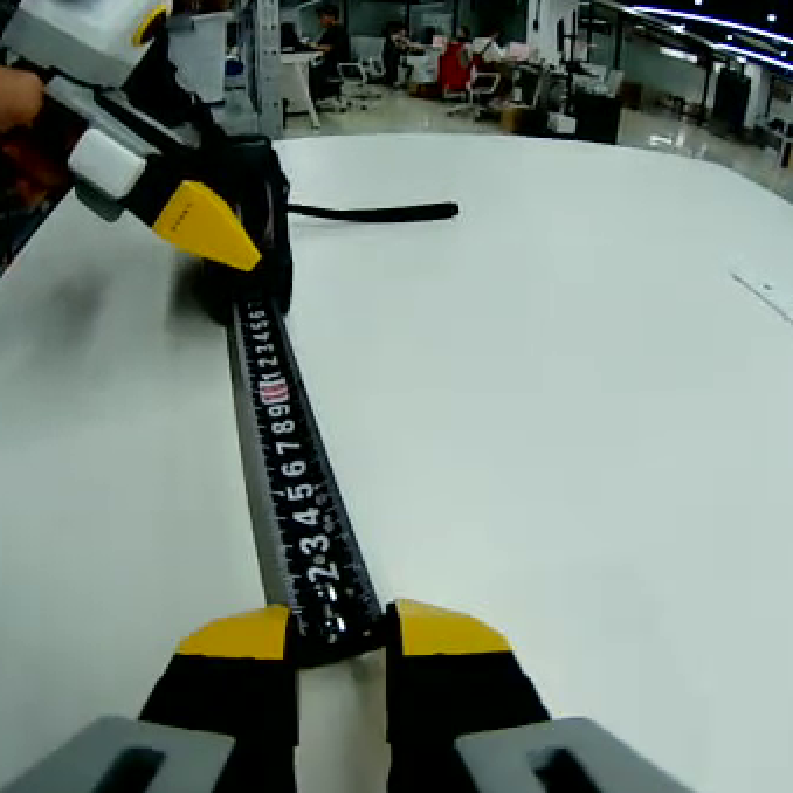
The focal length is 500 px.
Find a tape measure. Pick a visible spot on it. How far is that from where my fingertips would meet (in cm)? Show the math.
Where the fingertips would meet: at (364, 597), depth ≈ 12.5 cm
Tape measure: at (316, 576), depth ≈ 12.4 cm
Ahead = object depth - fingertip depth = 12.4 - 12.5 = -0.1 cm
Right of the fingertips ≈ -1.3 cm
Down from the fingertips ≈ -0.7 cm
Distance = sqrt(ahead^2 + right^2 + down^2) = sqrt((-0.1)^2 + (-1.3)^2 + (-0.7)^2) = 1.5 cm
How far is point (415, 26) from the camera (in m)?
5.065
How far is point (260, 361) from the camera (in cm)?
20.4
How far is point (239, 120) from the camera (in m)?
1.009
